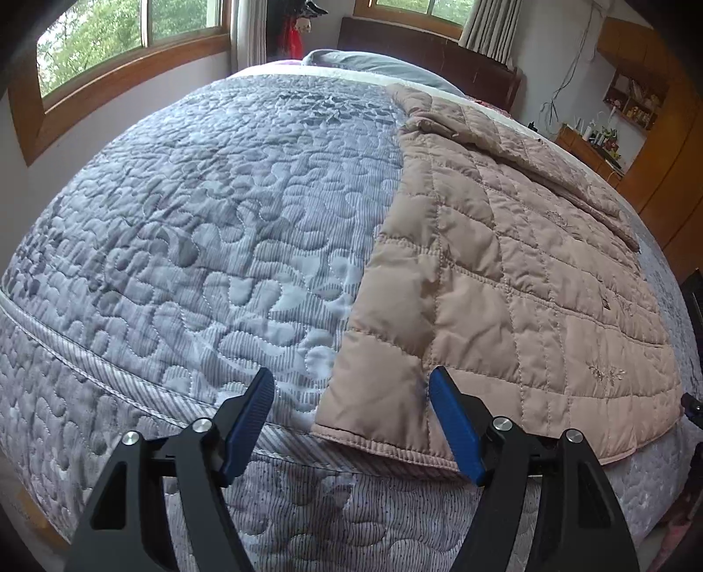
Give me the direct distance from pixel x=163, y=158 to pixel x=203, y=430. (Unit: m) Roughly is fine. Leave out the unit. 0.30
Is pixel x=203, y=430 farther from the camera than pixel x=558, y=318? no
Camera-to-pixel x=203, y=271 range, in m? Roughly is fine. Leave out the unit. 0.15
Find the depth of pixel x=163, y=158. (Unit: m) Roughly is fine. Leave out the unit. 0.22
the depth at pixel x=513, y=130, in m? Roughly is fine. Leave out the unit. 0.33
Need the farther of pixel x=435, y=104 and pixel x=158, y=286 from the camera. pixel x=435, y=104
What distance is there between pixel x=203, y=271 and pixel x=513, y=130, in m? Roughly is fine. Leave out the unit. 0.49
